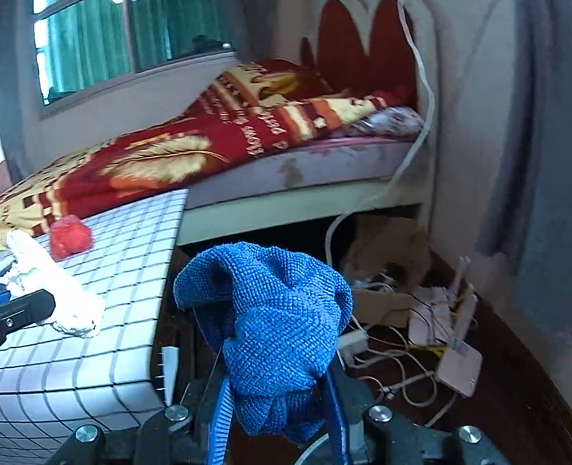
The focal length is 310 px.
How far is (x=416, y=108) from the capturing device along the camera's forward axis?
0.81 meters

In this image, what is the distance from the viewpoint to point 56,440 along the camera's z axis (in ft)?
0.70

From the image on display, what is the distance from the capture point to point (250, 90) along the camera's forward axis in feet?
4.52

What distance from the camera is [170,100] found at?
6.136 ft

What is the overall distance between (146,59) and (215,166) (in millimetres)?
1770

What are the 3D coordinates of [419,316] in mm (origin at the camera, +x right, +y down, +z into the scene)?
(371, 222, 761)

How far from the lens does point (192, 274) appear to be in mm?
117

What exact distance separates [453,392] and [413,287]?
0.991ft

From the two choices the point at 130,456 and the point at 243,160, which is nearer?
the point at 130,456

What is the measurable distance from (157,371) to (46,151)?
7.786ft

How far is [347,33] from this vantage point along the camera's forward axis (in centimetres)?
112.7

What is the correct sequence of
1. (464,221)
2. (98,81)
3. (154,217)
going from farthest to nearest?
1. (98,81)
2. (464,221)
3. (154,217)

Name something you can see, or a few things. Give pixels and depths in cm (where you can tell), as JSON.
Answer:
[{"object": "cardboard box", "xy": [381, 308], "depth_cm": 77.2}, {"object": "bunched blue cloth", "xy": [273, 331], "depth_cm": 9.5}, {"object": "grey curtain", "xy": [560, 133]}]

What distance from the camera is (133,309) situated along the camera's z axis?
297 mm

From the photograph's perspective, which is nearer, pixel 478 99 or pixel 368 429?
pixel 368 429

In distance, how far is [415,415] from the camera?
540mm

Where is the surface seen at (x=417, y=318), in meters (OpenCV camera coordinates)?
(0.366, 0.227, 0.758)

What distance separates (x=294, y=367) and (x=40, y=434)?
354 millimetres
